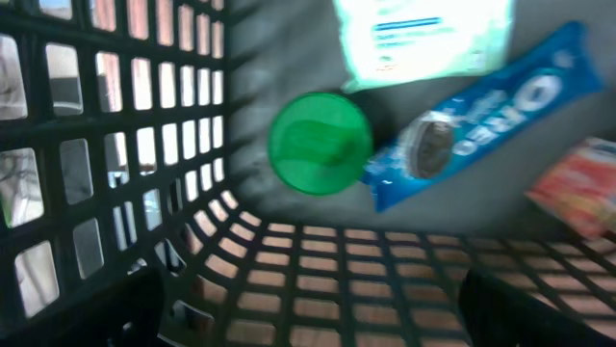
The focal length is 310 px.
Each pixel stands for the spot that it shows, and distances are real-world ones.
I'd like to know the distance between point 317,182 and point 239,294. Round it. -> 8 centimeters
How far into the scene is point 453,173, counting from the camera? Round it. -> 27 centimeters
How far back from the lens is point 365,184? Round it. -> 29 centimeters
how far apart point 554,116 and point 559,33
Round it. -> 7 centimeters
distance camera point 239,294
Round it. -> 19 centimeters
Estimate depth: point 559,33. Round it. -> 23 centimeters
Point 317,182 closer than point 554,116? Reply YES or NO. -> YES
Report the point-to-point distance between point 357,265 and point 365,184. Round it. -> 8 centimeters
